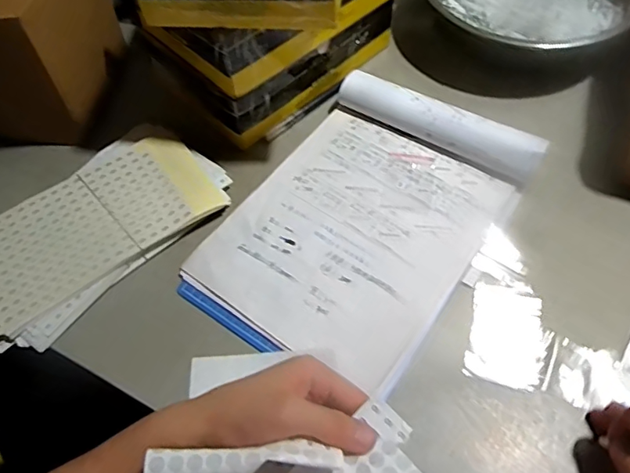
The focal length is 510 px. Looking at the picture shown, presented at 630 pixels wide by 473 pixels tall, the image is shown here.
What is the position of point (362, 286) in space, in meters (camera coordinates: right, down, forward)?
(0.043, 0.045, 0.462)

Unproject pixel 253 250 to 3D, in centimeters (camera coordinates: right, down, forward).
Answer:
(-5.8, 1.4, 48.1)

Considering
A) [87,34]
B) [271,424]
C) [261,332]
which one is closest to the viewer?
[271,424]

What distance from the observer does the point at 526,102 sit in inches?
23.77

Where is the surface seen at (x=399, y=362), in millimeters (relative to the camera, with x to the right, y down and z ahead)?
(69, 104, 424)

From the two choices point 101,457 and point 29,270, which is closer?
point 101,457

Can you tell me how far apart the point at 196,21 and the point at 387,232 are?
0.254 meters

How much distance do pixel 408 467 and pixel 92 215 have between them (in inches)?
14.04

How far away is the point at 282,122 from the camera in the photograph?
0.564m

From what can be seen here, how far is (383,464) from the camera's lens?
0.336 metres

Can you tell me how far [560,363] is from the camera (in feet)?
1.404

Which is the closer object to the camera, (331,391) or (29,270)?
(331,391)

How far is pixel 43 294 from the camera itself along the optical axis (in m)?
0.440

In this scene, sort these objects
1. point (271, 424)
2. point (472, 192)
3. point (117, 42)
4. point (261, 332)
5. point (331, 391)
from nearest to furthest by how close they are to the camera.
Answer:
point (271, 424), point (331, 391), point (261, 332), point (472, 192), point (117, 42)

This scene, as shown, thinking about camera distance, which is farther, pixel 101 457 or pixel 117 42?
pixel 117 42

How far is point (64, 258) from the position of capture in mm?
458

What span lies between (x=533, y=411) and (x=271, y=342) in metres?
0.216

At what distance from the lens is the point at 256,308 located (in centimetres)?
45.5

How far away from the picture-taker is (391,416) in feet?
1.164

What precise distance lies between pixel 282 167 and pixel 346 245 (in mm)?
115

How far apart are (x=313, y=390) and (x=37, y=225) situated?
314 millimetres

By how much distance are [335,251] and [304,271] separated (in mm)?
35

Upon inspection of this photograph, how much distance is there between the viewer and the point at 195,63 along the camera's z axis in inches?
19.99
